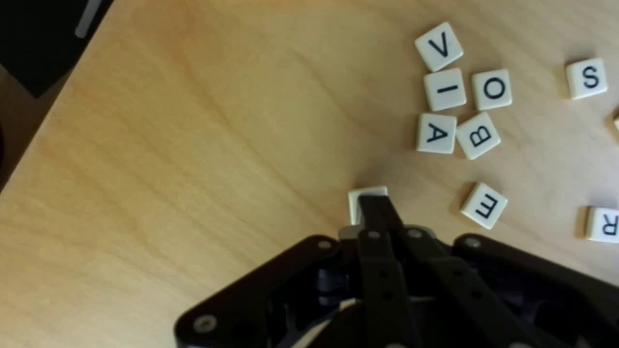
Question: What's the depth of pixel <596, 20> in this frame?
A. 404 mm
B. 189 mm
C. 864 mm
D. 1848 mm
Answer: B

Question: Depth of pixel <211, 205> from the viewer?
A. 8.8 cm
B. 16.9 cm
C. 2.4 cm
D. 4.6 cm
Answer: B

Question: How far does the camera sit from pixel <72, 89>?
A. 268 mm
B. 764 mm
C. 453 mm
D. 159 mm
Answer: D

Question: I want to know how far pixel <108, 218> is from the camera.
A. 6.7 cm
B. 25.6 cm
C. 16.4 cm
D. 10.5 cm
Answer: C

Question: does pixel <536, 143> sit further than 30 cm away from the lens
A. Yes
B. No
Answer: B

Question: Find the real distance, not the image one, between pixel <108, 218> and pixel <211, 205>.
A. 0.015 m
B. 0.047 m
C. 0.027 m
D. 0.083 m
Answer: B

